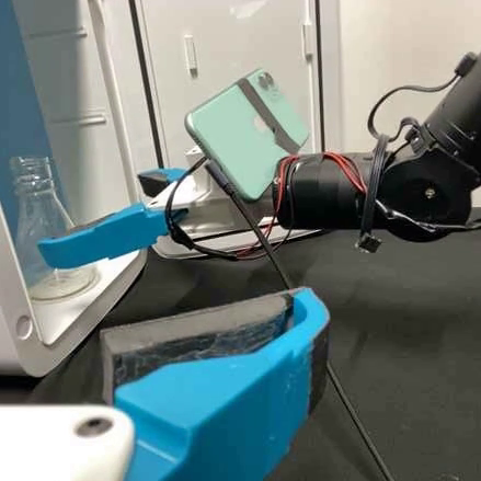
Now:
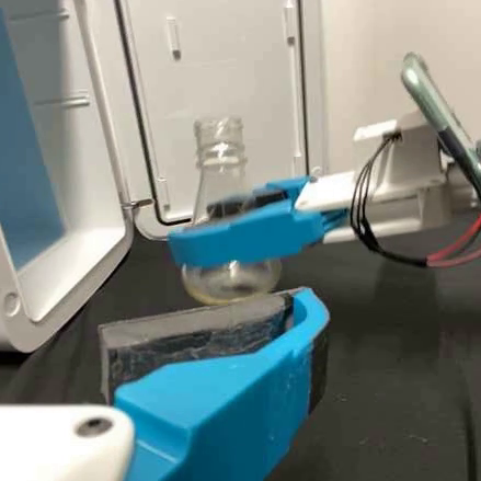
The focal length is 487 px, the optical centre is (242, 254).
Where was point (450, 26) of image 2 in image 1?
[472, 43]
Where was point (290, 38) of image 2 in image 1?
[309, 55]
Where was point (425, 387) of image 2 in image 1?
[458, 422]
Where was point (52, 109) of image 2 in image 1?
[68, 127]
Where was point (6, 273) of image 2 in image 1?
[19, 296]
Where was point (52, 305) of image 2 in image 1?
[64, 328]
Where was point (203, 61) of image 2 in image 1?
[220, 79]
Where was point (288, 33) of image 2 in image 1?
[306, 50]
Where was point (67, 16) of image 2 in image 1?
[85, 35]
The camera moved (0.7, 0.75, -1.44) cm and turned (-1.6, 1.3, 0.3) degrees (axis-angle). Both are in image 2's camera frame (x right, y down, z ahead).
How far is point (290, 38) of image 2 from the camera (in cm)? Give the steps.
In image 1: (309, 55)
Lens distortion: small
With the camera's turn undone = (309, 55) rotated by (1.6, -1.3, -0.3) degrees = (297, 39)
Disparity in x = 297 - 290 = 7 px, too small to triangulate
Depth by eye ~ 59.5 cm
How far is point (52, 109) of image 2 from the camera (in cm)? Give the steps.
In image 1: (68, 127)
Lens distortion: small
With the camera's turn undone = (68, 127) rotated by (1.6, -1.3, -0.3) degrees = (53, 112)
Disparity in y = 112 - 109 = 3 px, too small to triangulate
Depth by eye ~ 56.0 cm
